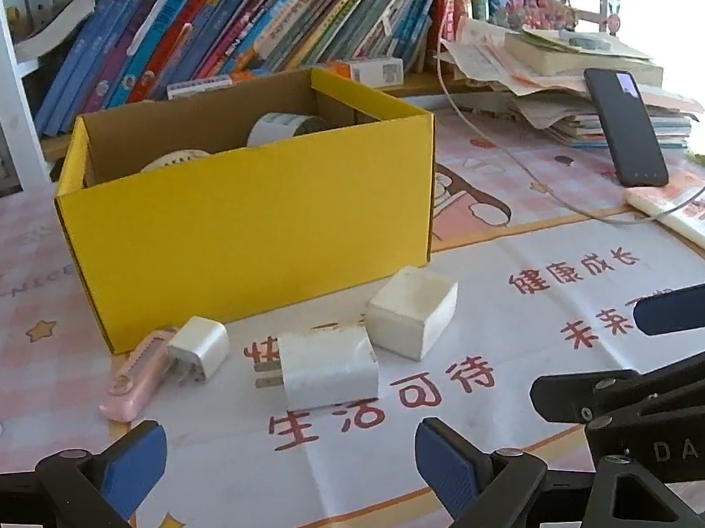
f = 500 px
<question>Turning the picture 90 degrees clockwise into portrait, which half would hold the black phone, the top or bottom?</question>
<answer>bottom</answer>
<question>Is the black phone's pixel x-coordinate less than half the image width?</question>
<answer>no</answer>
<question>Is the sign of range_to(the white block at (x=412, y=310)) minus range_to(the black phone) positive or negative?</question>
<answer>negative</answer>
